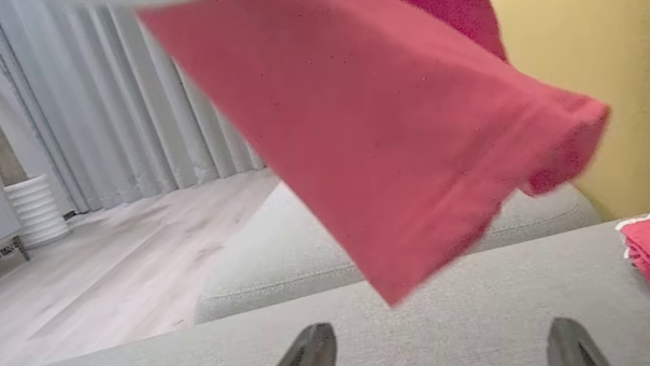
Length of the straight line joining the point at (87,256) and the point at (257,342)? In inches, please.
The estimated distance from the point at (257,342) to the point at (87,256) is 102.7 in.

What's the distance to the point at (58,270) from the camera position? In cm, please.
Relative to the camera, the point at (58,270) sits at a depth of 263.8 cm.

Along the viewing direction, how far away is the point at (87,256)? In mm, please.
In this image, the depth of the point at (87,256) is roughly 2774 mm.

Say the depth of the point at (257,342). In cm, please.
Seen from the camera, the point at (257,342) lies at a depth of 40.6 cm.

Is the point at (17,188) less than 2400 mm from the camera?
No

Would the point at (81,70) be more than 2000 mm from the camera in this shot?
Yes

